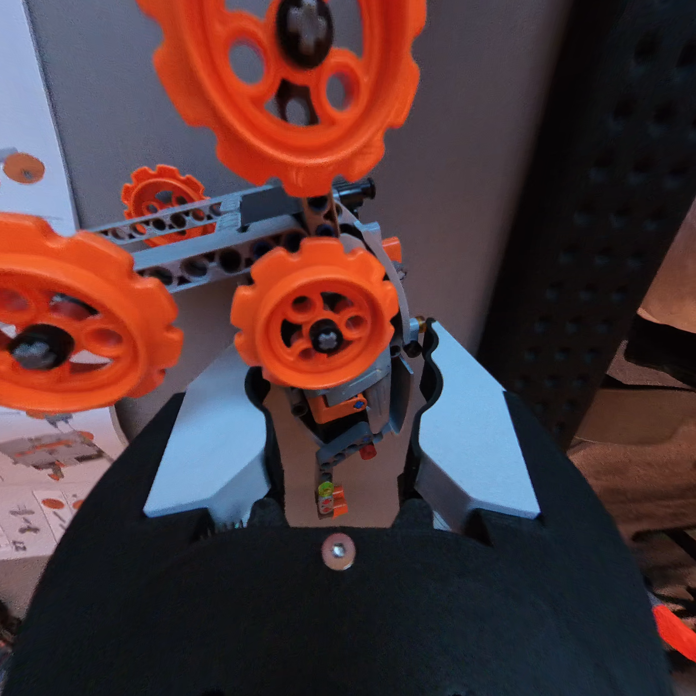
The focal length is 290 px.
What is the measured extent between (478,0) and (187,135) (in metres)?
0.147

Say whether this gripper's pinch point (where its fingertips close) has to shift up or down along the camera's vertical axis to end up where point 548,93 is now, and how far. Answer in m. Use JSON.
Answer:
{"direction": "up", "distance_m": 0.118}

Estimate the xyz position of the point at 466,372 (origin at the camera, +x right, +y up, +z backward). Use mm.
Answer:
(40, -8, -97)

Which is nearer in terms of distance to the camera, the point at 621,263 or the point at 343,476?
the point at 621,263

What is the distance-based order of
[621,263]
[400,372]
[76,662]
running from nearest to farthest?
[76,662] < [400,372] < [621,263]

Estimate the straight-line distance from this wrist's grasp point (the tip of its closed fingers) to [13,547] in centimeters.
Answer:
32.7

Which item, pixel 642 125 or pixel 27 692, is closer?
pixel 27 692

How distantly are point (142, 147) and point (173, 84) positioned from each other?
0.427 feet

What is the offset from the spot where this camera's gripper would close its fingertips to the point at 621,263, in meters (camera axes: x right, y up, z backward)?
(0.165, 0.037, -0.023)

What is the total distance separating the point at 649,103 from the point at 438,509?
0.212 m

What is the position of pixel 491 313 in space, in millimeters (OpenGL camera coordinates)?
(97, 24, -199)

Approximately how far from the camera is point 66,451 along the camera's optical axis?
7.53 inches

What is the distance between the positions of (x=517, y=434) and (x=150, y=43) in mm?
204

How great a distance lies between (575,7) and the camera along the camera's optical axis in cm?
13.7

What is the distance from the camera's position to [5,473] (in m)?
0.195

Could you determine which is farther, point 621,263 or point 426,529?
point 621,263

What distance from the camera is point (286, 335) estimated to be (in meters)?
0.072

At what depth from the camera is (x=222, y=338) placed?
0.184 metres

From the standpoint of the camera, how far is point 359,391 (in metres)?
0.115

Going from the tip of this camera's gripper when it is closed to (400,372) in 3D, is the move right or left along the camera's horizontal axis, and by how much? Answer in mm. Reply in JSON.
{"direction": "right", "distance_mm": 23}

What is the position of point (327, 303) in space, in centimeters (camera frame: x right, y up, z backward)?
(-0.5, 1.1, -7.0)

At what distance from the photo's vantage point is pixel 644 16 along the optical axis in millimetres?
126

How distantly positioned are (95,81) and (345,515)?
12.89 inches

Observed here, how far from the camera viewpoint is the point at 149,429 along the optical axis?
78 millimetres

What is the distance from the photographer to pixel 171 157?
5.57 inches

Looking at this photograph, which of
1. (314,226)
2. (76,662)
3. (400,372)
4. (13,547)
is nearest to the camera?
(76,662)

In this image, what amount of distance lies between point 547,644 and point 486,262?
185 millimetres
